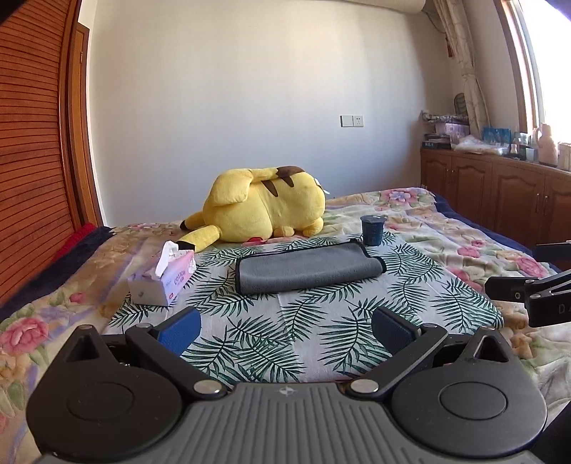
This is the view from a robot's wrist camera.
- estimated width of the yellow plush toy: 8.5 inches
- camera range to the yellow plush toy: 30.2 inches
